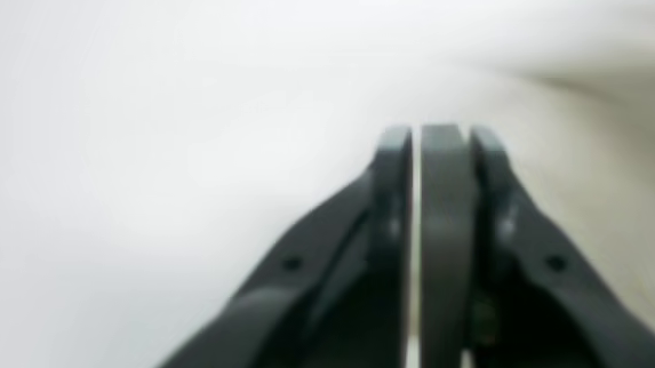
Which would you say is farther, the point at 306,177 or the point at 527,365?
the point at 306,177

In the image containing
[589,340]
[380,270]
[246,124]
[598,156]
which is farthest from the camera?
[246,124]

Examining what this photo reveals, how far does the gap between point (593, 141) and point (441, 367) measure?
0.119 m

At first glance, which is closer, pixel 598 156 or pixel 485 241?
pixel 485 241

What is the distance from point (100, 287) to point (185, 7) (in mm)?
120

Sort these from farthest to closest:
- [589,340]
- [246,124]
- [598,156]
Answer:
[246,124], [598,156], [589,340]

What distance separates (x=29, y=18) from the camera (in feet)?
1.028

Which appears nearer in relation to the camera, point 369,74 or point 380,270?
point 380,270

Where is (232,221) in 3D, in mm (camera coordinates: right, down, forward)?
(-33, 14, 234)

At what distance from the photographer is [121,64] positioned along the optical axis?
0.280 metres

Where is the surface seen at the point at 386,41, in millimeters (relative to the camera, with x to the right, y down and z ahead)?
(23, -52, 230)

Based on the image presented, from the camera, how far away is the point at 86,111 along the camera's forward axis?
0.279 m

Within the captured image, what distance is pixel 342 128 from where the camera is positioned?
0.227 metres

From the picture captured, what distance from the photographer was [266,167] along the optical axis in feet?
0.774

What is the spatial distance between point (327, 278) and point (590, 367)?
1.43 inches

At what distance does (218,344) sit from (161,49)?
0.726 ft

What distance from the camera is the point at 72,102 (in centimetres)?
28.4

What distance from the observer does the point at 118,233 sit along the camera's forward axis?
251 mm

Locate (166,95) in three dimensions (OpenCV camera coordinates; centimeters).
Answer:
(-6.2, -3.5, 26.5)

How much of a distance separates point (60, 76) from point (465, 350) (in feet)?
0.815

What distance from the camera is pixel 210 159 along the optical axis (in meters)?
0.247

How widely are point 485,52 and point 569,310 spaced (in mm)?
156

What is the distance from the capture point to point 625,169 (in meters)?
0.180
